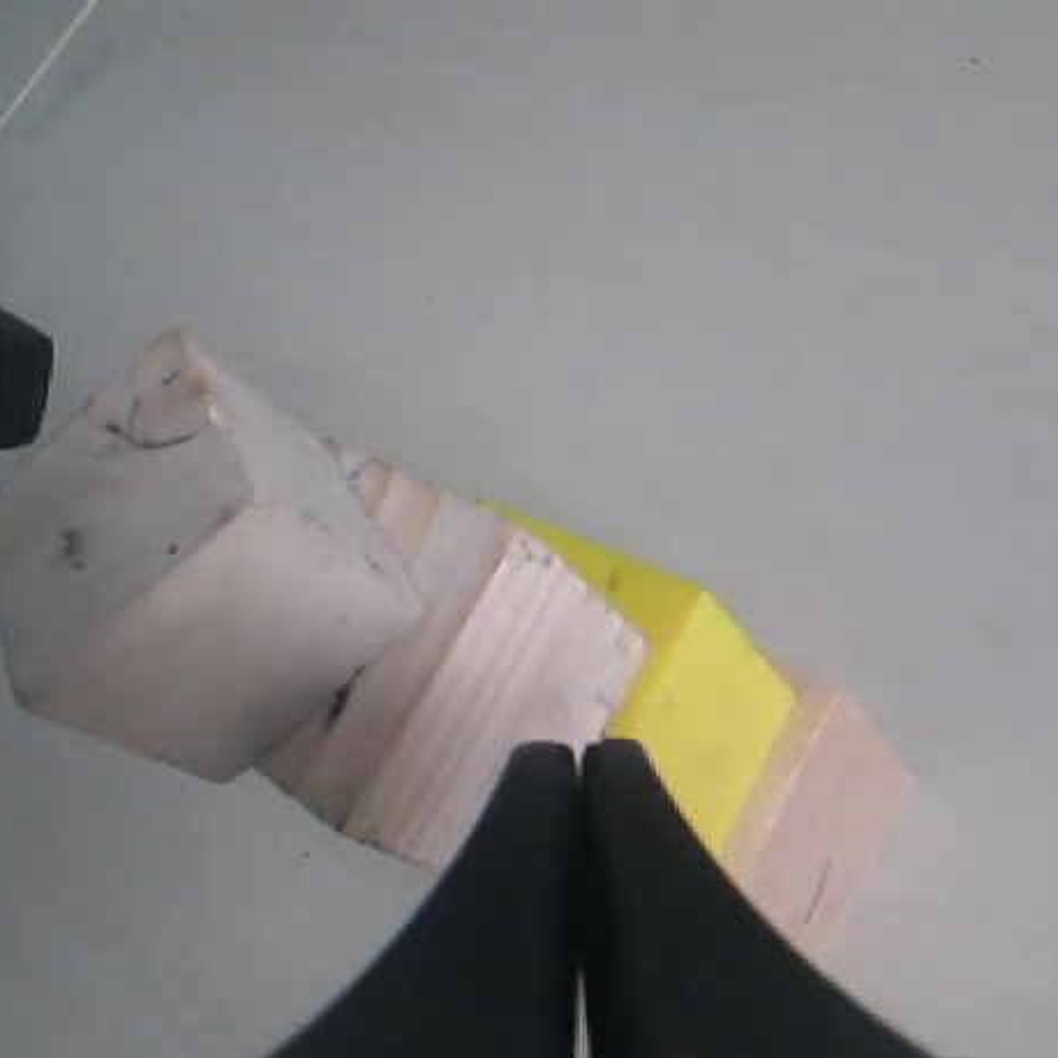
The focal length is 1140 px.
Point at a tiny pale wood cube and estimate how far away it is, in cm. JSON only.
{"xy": [190, 578], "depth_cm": 14.1}
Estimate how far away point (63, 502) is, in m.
0.155
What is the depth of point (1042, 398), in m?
0.345
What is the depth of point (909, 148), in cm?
41.1
